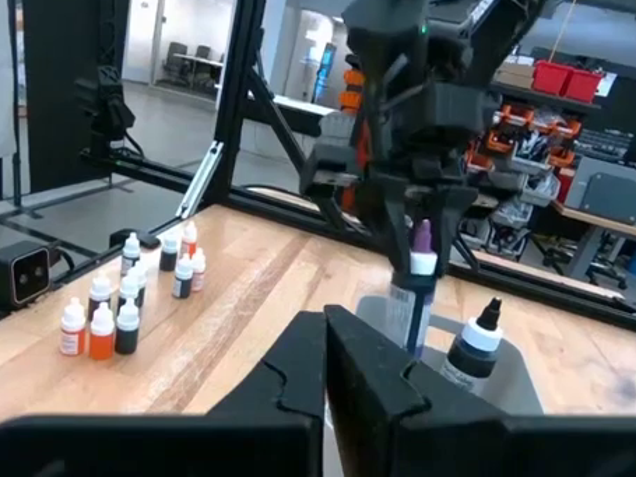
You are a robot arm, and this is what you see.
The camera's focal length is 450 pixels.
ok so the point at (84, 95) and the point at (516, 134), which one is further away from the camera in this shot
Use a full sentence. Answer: When the point at (84, 95) and the point at (516, 134) are compared by camera distance, the farther is the point at (516, 134).
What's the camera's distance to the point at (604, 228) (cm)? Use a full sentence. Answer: The camera is separated from the point at (604, 228) by 214.6 cm.
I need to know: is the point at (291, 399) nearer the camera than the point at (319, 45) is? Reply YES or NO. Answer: YES
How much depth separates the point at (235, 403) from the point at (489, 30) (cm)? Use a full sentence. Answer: Taking the point at (235, 403) as the reference, the point at (489, 30) is farther away by 34.1 cm.
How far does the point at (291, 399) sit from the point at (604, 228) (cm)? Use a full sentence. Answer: Measured point to point, the point at (604, 228) and the point at (291, 399) are 244.6 cm apart.
